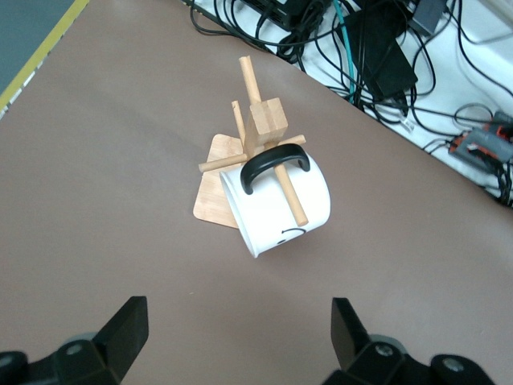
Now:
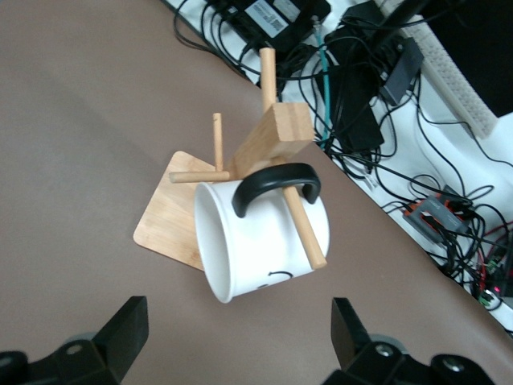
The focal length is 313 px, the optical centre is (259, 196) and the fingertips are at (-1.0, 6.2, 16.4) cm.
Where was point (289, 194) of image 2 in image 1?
[278, 171]
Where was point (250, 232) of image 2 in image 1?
[258, 203]
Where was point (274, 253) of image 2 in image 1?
[280, 216]
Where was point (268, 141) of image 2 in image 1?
[254, 133]
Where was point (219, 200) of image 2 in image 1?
[231, 184]
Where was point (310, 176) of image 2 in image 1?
[296, 153]
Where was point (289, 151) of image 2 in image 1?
[274, 137]
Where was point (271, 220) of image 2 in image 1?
[274, 191]
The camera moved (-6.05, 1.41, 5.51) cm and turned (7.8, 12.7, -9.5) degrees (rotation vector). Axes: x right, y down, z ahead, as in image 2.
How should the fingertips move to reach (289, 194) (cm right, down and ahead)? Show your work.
In image 1: (278, 171)
Lens distortion: small
Without the rotation = (278, 171) rotated by (-7.8, -12.7, 9.5) degrees = (209, 211)
Parallax in x = 209 - 289 = -80 px
Pixels from centre = 209 - 259 = -50 px
Depth = (focal length * move right - pixels from centre * move ahead) / parallax = (313 * (-6.05) - (-50) * 5.51) / (-80) = (-1893.65 - (-275.5)) / (-80) = -1618.15 / (-80) = 20.2 cm
Right of the camera = (x - centre x) * depth / focal length = (289 - 259) * 20.2 / 313 = 1.9 cm
Down from the camera = (y - centre y) * depth / focal length = (194 - 196) * 20.2 / 313 = -0.1 cm
Offset = (right, down, depth) - fingertips = (1.9, -0.1, 20.2) - (-1.0, 6.2, 16.4) = (2.9, -6.3, 3.8) cm
If I closed now, would that point be between the fingertips? no
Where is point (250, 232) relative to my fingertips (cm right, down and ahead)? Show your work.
In image 1: (258, 203)
Lens distortion: small
Without the rotation = (258, 203) rotated by (-7.8, -12.7, 9.5) degrees = (182, 241)
Parallax in x = 182 - 250 = -68 px
Pixels from centre = 182 - 259 = -77 px
Depth = (focal length * move right - pixels from centre * move ahead) / parallax = (313 * (-6.05) - (-77) * 5.51) / (-68) = (-1893.65 - (-424.27)) / (-68) = -1469.38 / (-68) = 21.6 cm
Right of the camera = (x - centre x) * depth / focal length = (250 - 259) * 21.6 / 313 = -0.6 cm
Down from the camera = (y - centre y) * depth / focal length = (232 - 196) * 21.6 / 313 = 2.5 cm
Offset = (right, down, depth) - fingertips = (-0.6, 2.5, 21.6) - (-1.0, 6.2, 16.4) = (0.4, -3.7, 5.2) cm
If I closed now, would that point be between the fingertips? no
